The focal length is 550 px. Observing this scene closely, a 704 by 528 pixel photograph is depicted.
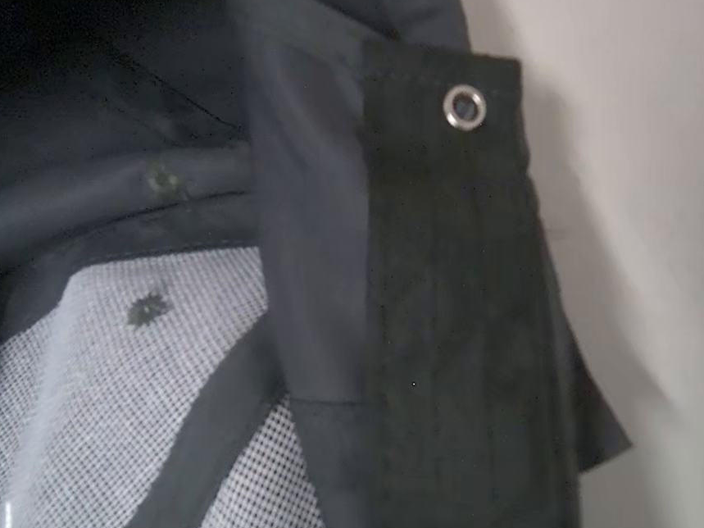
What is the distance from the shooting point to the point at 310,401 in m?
0.09

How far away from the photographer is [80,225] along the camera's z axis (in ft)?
0.44

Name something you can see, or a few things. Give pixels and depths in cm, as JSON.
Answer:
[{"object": "back strap", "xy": [453, 289], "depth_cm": 8.6}]

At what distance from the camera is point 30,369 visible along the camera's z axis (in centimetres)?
13.3

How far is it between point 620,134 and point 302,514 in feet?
0.38

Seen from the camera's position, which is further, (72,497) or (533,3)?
(533,3)

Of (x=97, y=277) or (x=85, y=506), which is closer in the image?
(x=85, y=506)

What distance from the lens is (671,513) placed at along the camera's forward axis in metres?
0.11

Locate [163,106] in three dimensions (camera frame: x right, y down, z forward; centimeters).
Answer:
(-4.3, -3.3, 13.6)

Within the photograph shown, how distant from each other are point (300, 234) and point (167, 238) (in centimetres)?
4.5

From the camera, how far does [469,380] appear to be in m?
0.08

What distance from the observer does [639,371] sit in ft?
0.40

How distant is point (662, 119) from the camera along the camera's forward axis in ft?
0.46

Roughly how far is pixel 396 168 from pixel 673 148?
0.278 feet

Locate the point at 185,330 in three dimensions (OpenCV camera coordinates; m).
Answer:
(-0.034, 0.013, 0.116)

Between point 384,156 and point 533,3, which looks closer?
point 384,156

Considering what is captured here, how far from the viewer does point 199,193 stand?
12.9 cm
